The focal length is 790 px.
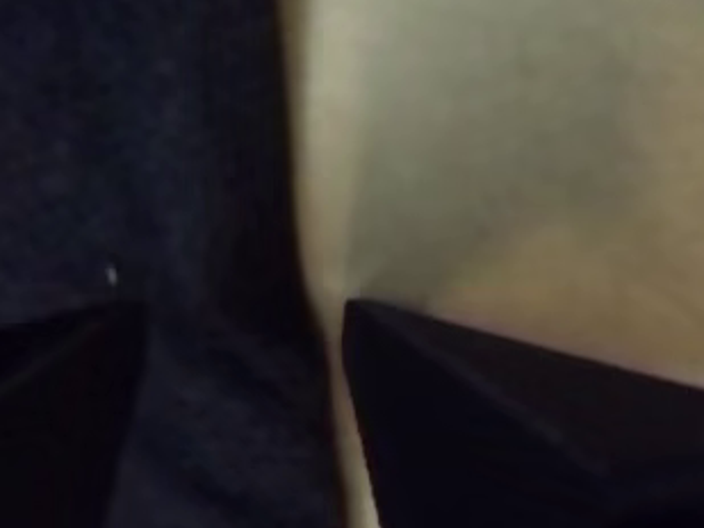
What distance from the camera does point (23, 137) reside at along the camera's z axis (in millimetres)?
126

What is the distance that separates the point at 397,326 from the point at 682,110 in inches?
1.90

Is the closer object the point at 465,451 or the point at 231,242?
the point at 465,451

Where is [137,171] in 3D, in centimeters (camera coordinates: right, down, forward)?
(-3.3, -1.4, 11.8)

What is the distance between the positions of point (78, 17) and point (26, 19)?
0.039ft

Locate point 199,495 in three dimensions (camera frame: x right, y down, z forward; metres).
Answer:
(-0.024, 0.039, 0.125)

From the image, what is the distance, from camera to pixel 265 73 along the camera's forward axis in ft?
0.380

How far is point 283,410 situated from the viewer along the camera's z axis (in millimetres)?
117

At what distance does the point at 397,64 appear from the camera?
0.111 metres

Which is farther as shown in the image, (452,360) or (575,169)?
(575,169)

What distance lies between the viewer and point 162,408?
0.406 ft

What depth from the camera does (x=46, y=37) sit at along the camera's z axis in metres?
0.119

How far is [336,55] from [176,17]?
0.082 ft

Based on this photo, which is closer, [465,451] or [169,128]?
[465,451]

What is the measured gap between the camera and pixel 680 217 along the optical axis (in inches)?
3.99

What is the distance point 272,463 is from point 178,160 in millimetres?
49

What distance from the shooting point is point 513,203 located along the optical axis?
109 mm
